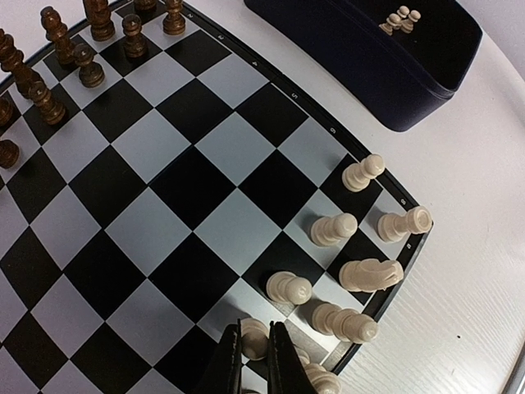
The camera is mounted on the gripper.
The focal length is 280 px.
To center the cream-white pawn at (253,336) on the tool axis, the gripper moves 0.0 centimetres to the left and 0.3 centimetres down.
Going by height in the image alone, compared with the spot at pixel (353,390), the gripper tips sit higher.
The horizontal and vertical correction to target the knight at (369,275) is 5.2 centimetres to the right and 0.5 centimetres up.
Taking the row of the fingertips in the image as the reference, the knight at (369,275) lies above it.
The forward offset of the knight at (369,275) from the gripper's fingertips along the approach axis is 2.6 centimetres.
